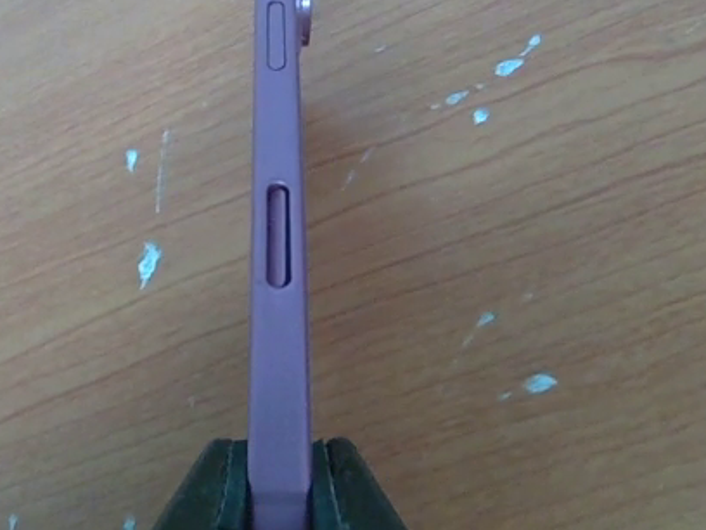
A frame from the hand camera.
If I'm looking through this camera, how far away is the spot at column 267, row 180 (metres)?
Answer: About 0.098 m
Of the spot at column 75, row 286 and the spot at column 654, row 156, which is a longer way from the camera?
Answer: The spot at column 75, row 286
Between the spot at column 267, row 180 and the spot at column 362, row 115, how far is it (metres)?
Answer: About 0.099 m
Give me the range from the camera to the spot at column 336, row 471. Measure in metres.
Answer: About 0.082 m
Tell me how far into the scene the spot at column 362, row 115 sits, measured from the camera. Measure in metres.
Answer: About 0.192 m
